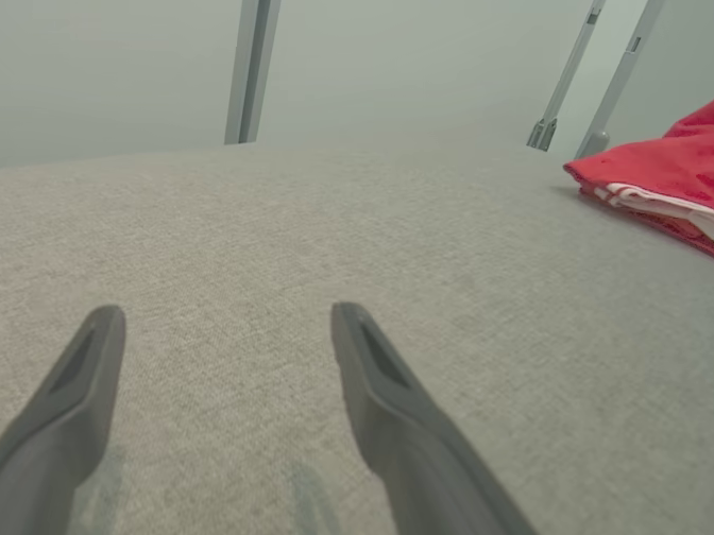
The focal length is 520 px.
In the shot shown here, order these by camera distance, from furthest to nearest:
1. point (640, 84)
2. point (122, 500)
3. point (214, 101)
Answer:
point (640, 84) → point (214, 101) → point (122, 500)

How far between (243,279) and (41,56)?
47.7 cm

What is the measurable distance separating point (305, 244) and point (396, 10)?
0.76 m

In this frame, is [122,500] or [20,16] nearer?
[122,500]

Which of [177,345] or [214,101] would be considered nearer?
[177,345]

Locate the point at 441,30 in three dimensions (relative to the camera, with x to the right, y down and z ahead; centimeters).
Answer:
(14.4, -42.1, 99.0)

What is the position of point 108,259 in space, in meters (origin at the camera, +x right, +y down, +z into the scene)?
(-0.092, -0.003, 0.182)

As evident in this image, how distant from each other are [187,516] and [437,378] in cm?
9.2

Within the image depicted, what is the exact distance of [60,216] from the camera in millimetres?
205

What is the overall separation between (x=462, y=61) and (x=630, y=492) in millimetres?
1046

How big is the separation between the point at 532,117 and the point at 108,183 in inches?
53.91

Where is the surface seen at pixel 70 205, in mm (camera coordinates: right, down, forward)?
(-128, -29, 217)

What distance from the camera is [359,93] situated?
0.91m

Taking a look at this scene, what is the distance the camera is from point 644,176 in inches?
15.48

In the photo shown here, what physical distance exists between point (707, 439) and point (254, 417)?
150 mm

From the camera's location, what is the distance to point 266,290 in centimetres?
19.0

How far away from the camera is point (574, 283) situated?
267mm

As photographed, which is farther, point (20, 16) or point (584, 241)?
point (20, 16)

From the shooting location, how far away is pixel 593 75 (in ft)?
4.76

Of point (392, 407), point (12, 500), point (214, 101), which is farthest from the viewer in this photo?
point (214, 101)

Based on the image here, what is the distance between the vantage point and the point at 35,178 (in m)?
0.23

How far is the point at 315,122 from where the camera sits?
864mm

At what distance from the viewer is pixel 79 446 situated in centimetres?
6.9
